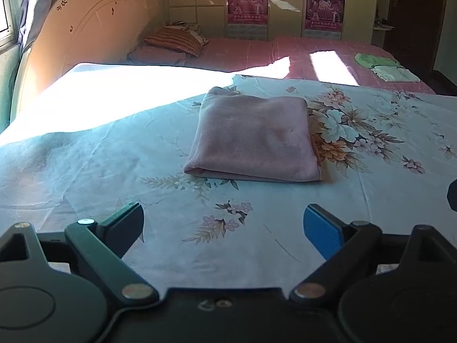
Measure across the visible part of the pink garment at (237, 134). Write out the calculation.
Physical span ~ 22.0 cm
Opposite edges: (196, 131), (311, 140)
Span in pixels = sqrt((311 - 196)**2 + (140 - 131)**2) = 115 px
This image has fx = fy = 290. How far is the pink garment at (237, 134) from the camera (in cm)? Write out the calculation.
Depth = focal length * physical span / span in pixels = 290 * 22.0 / 115 = 55.5 cm
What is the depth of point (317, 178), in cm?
49.2
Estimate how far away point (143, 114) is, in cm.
69.4
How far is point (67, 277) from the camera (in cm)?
6.0
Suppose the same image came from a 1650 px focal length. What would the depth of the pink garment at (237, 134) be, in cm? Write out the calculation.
Depth = focal length * physical span / span in pixels = 1650 * 22.0 / 115 = 315.7 cm
